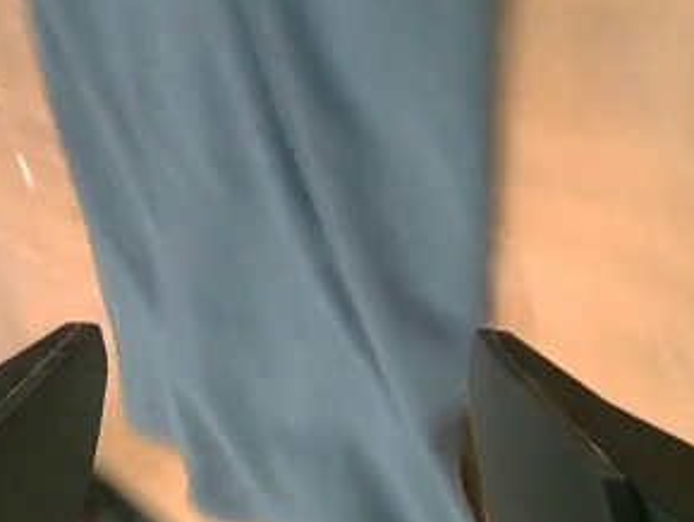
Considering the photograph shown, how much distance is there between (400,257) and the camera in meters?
0.253

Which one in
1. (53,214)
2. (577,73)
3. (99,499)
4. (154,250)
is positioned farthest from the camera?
(99,499)

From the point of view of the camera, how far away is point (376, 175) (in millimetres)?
242

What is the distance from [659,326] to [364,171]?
0.085m

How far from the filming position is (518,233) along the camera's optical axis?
0.215m

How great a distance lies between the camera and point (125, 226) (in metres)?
0.386

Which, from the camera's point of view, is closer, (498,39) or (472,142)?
(498,39)

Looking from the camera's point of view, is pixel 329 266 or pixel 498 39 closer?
pixel 498 39

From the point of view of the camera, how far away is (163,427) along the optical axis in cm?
47.2

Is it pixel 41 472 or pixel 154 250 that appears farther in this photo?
pixel 154 250

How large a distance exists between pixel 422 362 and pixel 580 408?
167 mm

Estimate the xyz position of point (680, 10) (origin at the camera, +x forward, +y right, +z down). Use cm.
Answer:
(15.8, 5.6, -4.2)

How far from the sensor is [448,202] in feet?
0.745

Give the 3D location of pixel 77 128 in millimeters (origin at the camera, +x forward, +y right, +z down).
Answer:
(373, -109, -54)

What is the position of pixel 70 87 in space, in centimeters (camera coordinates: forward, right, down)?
(35.9, -10.8, -6.8)

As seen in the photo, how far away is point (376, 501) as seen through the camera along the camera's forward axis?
337 millimetres

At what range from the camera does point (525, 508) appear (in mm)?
114

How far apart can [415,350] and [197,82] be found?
4.14 inches

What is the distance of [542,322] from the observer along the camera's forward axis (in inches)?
8.84

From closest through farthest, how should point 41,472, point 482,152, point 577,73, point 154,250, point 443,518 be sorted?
point 41,472 → point 577,73 → point 482,152 → point 443,518 → point 154,250

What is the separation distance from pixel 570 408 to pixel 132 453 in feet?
1.541

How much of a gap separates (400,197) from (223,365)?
6.43 inches
